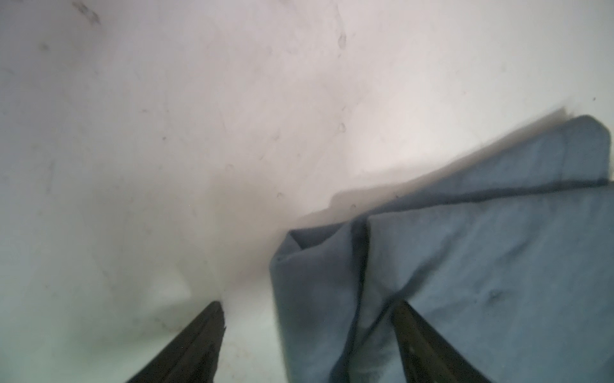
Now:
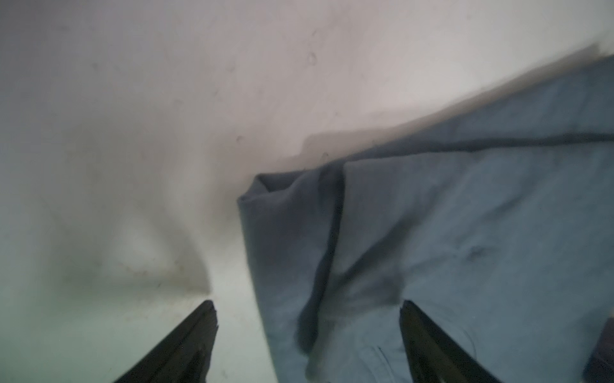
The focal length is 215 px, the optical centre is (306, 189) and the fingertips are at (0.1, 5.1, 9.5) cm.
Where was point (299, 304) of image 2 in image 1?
[330, 363]
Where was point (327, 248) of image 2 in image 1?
[356, 301]
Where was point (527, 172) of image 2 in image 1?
[529, 219]
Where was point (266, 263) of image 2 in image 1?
[300, 321]
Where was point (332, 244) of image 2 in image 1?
[359, 296]
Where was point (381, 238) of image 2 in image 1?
[404, 285]
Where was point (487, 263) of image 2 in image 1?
[507, 307]
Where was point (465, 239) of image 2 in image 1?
[483, 283]
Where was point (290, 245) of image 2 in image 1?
[325, 301]
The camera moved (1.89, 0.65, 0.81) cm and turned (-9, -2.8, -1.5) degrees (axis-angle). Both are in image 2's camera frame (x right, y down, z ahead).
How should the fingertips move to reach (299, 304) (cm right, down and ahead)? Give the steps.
In image 1: (330, 363)
Lens distortion: small
Without the rotation = (330, 363) rotated by (9, 2.8, 1.5) degrees = (334, 314)
Parallax in x = 334 - 299 = 35 px
Pixels from centre = 334 - 306 = 28 px
Depth = (focal length * move right - pixels from centre * move ahead) / parallax = (215 * 1.89 - 28 * 0.81) / 35 = (406.35 - 22.68) / 35 = 383.67 / 35 = 11.0 cm
Right of the camera ~ -0.3 cm
Down from the camera ~ 5.4 cm
From the fingertips = (right, down, depth) - fingertips = (-0.3, 5.4, 11.0) - (0.1, 5.1, 9.5) = (-0.4, 0.3, 1.5) cm
Would closing now pinch that exact spot? maybe
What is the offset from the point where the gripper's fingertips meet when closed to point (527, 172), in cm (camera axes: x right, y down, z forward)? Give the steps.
In image 1: (529, 219)
Lens distortion: small
Without the rotation = (529, 219) rotated by (9, 2.8, 1.5) degrees = (549, 192)
Parallax in x = 549 - 527 = 22 px
Pixels from centre = 549 - 306 = 243 px
Depth = (focal length * move right - pixels from centre * move ahead) / parallax = (215 * 1.89 - 243 * 0.81) / 22 = (406.35 - 196.83) / 22 = 209.52 / 22 = 9.5 cm
Right of the camera = (x - centre x) * depth / focal length = (527 - 306) * 9.5 / 215 = 9.8 cm
Down from the camera = (y - centre y) * depth / focal length = (172 - 189) * 9.5 / 215 = -0.8 cm
From the fingertips = (right, down, depth) - fingertips = (9.8, -0.8, 9.5) - (0.1, 5.1, 9.5) = (9.7, -5.9, 0.0) cm
Would closing now pinch that exact spot? no
